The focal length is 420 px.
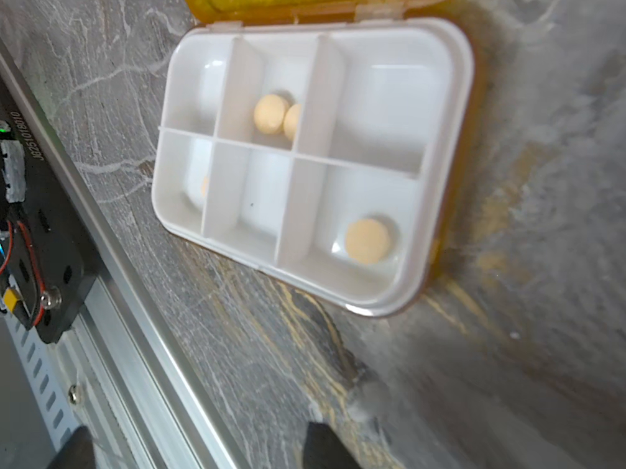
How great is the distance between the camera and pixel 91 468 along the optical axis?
0.273ft

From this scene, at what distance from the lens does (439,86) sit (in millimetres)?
102

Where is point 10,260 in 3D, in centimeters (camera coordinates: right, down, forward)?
(-18.2, 1.6, 21.7)

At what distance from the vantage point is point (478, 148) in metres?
0.111

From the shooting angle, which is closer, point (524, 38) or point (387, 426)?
point (524, 38)

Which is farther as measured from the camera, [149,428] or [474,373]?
[149,428]

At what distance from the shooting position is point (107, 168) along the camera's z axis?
18.1 centimetres

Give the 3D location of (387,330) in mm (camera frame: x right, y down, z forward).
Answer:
(18, 24, 125)

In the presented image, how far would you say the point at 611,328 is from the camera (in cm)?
10.5

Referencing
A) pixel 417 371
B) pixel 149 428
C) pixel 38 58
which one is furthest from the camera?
pixel 38 58

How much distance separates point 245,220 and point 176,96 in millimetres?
46

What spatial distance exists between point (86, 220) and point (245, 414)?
0.389ft

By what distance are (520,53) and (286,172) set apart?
58mm

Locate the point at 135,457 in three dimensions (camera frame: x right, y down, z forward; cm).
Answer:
(-8.4, 9.9, 18.7)

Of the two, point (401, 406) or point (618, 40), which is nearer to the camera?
point (618, 40)

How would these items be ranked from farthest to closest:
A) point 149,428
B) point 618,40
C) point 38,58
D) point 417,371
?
point 38,58, point 149,428, point 417,371, point 618,40

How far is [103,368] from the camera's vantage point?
0.198 m

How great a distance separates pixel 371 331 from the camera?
12.8 cm

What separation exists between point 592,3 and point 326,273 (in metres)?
0.076

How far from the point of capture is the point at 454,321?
0.386 feet

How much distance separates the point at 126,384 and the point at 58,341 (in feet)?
0.197

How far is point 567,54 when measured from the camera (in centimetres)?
10.2

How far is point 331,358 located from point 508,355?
4.5 centimetres
